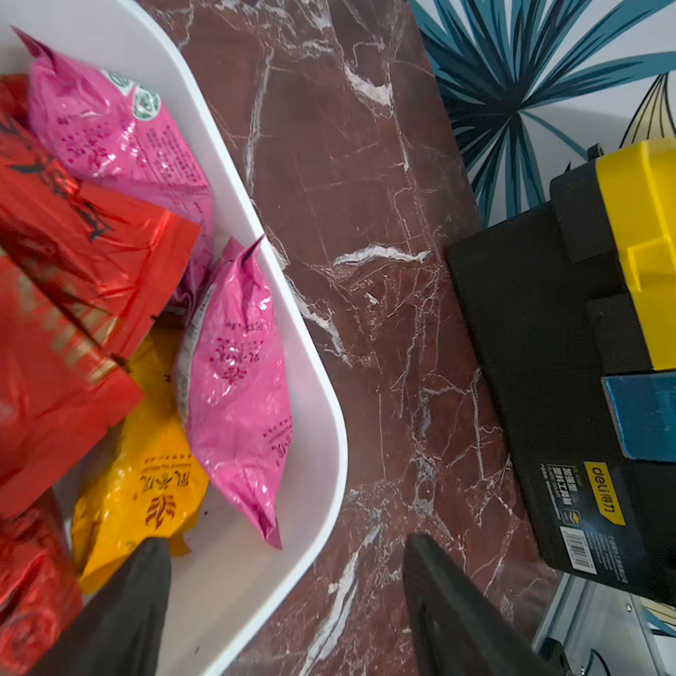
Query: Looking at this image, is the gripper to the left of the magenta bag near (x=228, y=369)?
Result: Nope
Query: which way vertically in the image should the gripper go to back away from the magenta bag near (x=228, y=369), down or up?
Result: Down
